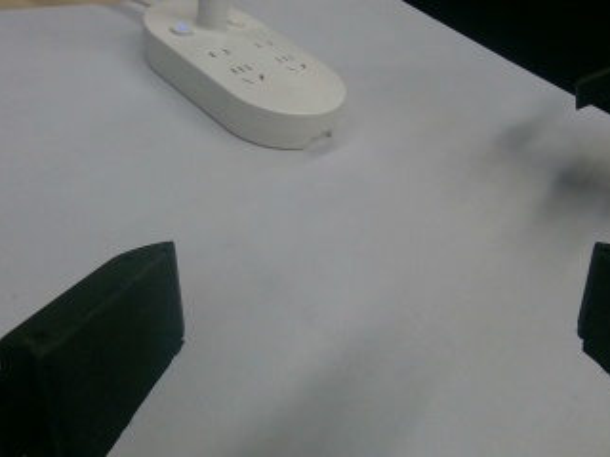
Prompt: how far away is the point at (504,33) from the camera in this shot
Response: 27.1 in.

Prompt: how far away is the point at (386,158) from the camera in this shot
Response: 12.5 in.

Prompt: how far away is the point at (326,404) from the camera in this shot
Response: 7.2 in.

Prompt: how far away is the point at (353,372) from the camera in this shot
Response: 7.6 in.

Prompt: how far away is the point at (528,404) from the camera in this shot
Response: 7.9 in.

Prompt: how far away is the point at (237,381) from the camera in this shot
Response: 7.1 in.

